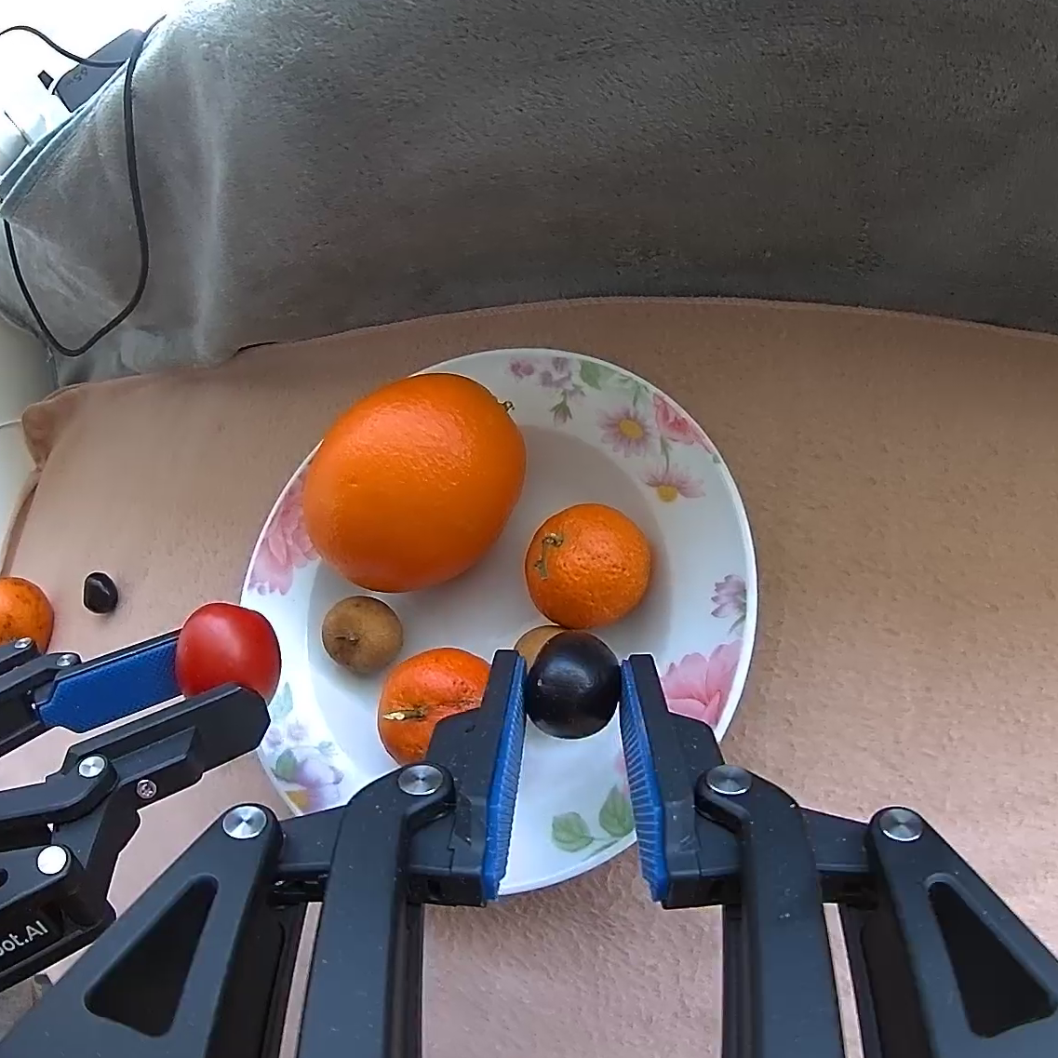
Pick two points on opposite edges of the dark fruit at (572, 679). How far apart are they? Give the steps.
True span ≈ 2.3 cm
Edge pixels: (572, 631), (572, 738)
Span in pixels = 738 - 631 = 107 px
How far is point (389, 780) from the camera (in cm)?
7.7
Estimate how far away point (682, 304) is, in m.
0.211
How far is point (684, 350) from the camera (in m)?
0.207
